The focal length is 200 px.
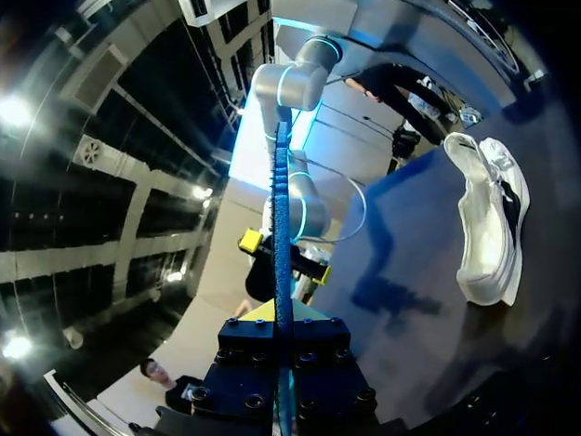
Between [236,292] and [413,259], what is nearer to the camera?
[413,259]

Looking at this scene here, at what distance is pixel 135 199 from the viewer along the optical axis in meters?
3.120

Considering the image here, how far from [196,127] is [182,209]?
218.7 cm

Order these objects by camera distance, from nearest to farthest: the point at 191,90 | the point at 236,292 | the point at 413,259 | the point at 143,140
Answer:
the point at 413,259 → the point at 236,292 → the point at 143,140 → the point at 191,90

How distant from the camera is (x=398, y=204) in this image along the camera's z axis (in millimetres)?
590

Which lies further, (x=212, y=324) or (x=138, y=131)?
(x=138, y=131)

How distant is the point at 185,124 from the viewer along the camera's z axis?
366.1 centimetres

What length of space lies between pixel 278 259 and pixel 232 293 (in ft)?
9.272

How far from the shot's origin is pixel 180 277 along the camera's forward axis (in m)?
5.481

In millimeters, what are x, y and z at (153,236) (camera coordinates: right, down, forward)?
(-3348, 432, 3969)

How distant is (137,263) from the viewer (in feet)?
11.746

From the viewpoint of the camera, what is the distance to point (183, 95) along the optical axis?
10.353 feet

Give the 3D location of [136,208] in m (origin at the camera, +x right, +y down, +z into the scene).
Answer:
(-3.255, -0.226, 3.218)

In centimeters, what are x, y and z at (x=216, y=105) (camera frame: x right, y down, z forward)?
(-190.7, -294.0, 424.4)

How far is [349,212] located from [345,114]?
1.779m

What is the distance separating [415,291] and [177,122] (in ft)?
15.395

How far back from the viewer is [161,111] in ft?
9.449

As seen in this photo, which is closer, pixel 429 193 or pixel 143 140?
pixel 429 193

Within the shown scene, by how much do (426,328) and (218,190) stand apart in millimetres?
5916

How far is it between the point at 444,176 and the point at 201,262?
6214 mm

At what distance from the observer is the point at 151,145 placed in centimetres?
305.3

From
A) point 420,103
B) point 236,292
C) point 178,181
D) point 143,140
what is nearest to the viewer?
point 420,103

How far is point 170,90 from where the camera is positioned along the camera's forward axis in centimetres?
279.8
